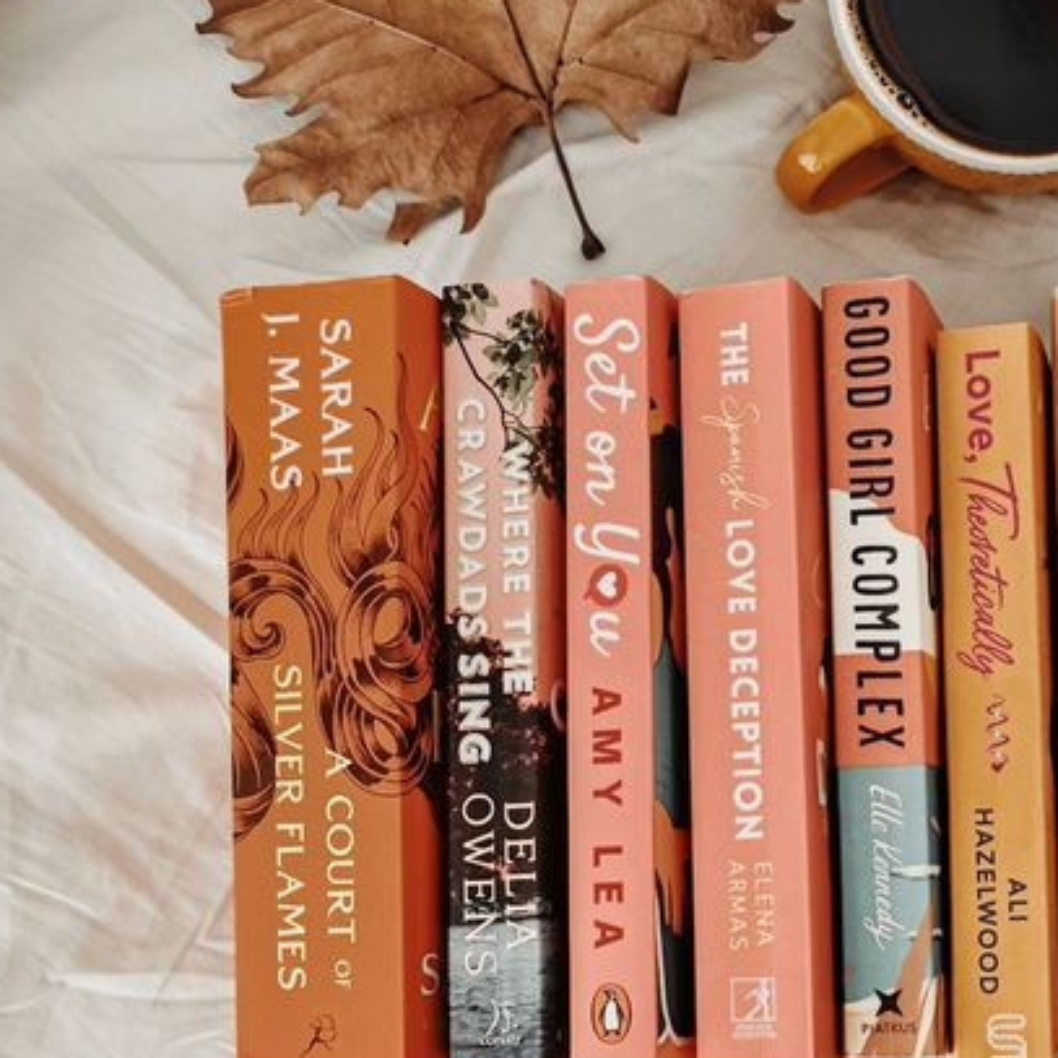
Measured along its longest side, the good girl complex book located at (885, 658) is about 0.18 meters.
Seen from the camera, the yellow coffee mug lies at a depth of 0.65 meters.
